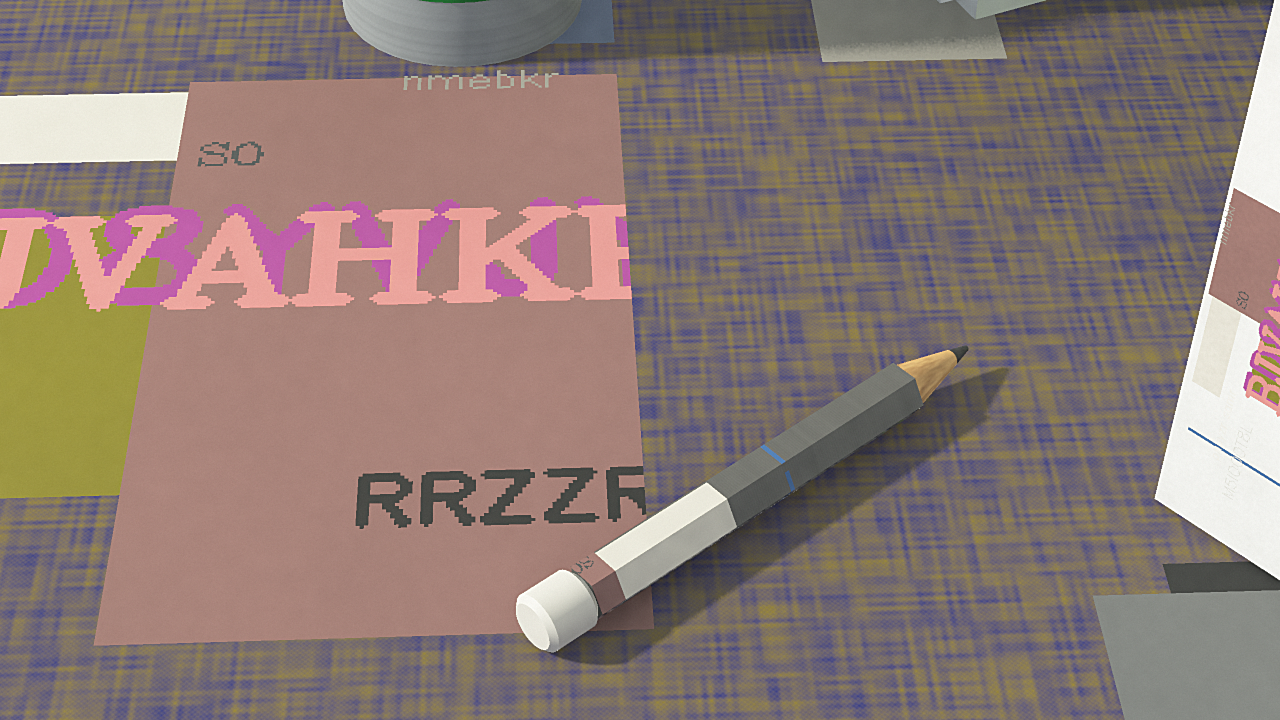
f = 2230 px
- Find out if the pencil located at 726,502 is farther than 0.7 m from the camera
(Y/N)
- N.
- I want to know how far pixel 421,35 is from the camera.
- Around 0.438 m.
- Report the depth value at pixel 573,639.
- Around 0.330 m.
